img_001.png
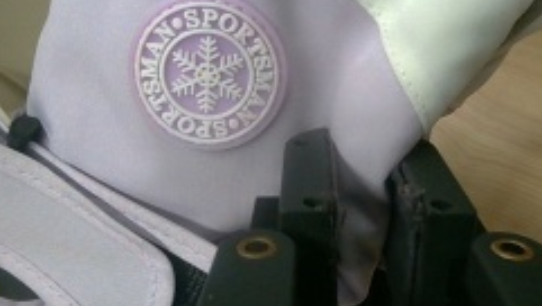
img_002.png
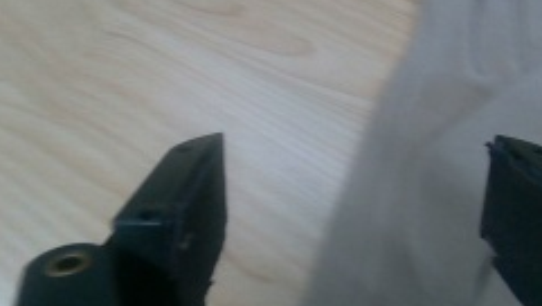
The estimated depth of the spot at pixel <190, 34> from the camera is 24 centimetres.
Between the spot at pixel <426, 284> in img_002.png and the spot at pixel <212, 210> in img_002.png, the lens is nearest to the spot at pixel <212, 210> in img_002.png.
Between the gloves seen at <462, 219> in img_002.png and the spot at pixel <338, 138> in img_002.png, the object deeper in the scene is the spot at pixel <338, 138> in img_002.png.
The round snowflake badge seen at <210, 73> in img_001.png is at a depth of 10 centimetres.
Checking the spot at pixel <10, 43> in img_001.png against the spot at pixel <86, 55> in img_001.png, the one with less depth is the spot at pixel <86, 55> in img_001.png.
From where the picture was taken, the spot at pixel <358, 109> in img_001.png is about 9 centimetres away.
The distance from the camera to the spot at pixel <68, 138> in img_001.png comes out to 11 centimetres.
